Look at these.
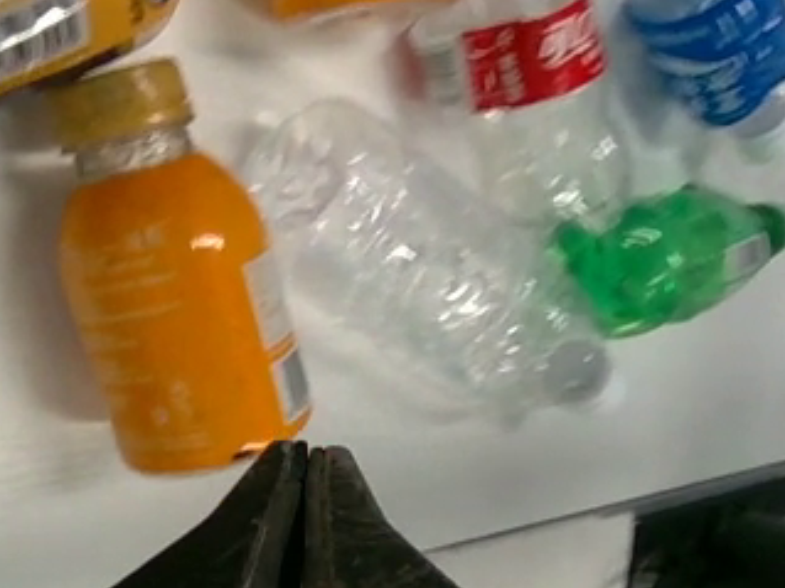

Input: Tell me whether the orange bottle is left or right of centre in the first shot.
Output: Left
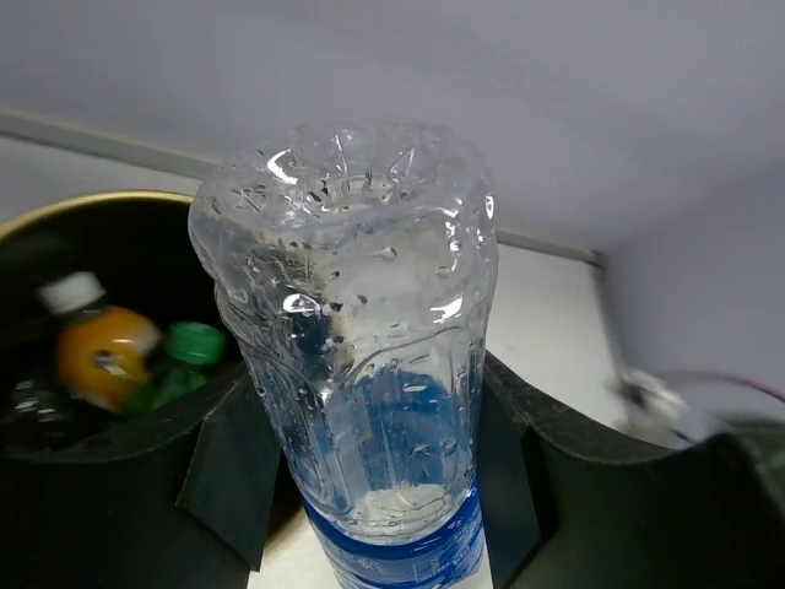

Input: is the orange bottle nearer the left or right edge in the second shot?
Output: Left
